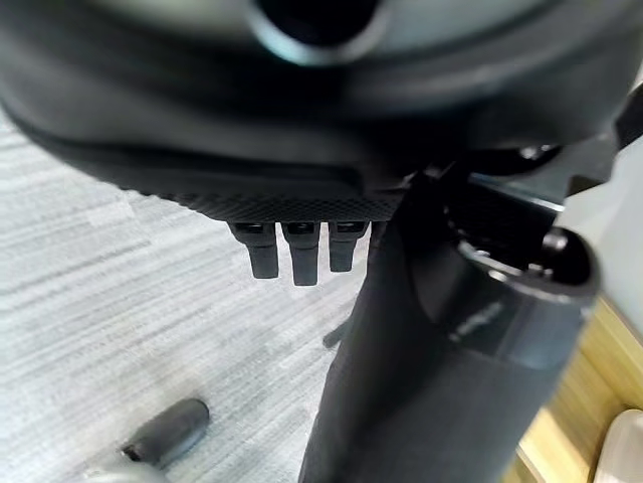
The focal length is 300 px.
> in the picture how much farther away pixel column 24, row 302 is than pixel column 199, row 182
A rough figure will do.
About 37 centimeters
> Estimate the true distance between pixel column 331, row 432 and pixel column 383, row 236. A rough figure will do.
About 6 centimeters
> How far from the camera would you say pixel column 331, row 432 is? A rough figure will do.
About 9 centimeters
